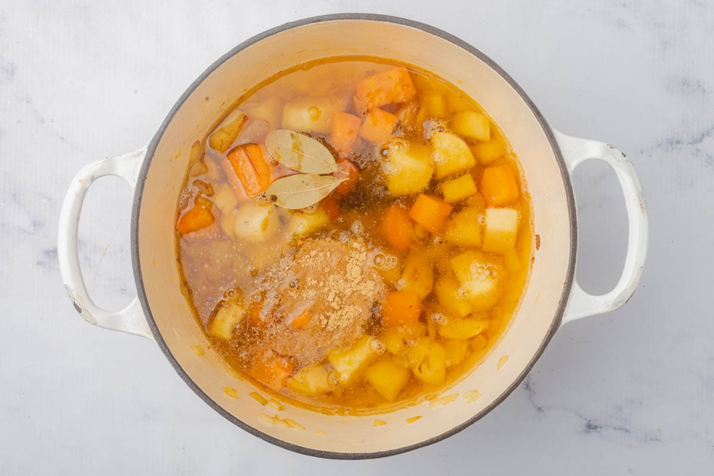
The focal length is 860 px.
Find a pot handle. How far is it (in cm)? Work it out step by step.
Position in the image: (635, 221)
Endpoints: (606, 144), (613, 309)
Size in the image = sqrt((613 - 606)^2 + (309 - 144)^2) = 165 px
Physical size: about 9.0 cm
Distance from the camera = focal length * physical size / size in the image = 860 * 9.0 / 165 = 46.9 cm
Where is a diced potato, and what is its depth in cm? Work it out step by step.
Position in the image: (311, 114)
Endpoints: (282, 120), (344, 107)
Size in the image = sqrt((344 - 282)^2 + (120 - 107)^2) = 63 px
Physical size: about 3.8 cm
Distance from the camera = focal length * physical size / size in the image = 860 * 3.8 / 63 = 51.9 cm
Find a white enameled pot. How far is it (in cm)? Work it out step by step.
Position in the image: (409, 49)
Endpoints: (62, 240), (645, 224)
Size in the image = sqrt((645 - 62)^2 + (240 - 224)^2) = 583 px
Physical size: about 34.1 cm
Distance from the camera = focal length * physical size / size in the image = 860 * 34.1 / 583 = 50.3 cm
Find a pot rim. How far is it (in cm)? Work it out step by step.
Position in the image: (138, 265)
Endpoints: (145, 312), (559, 155)
Size in the image = sqrt((559 - 145)^2 + (312 - 155)^2) = 443 px
Physical size: about 24.2 cm
Distance from the camera = focal length * physical size / size in the image = 860 * 24.2 / 443 = 47.0 cm
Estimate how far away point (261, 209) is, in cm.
51.9
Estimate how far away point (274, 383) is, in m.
0.527
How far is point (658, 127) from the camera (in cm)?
55.2
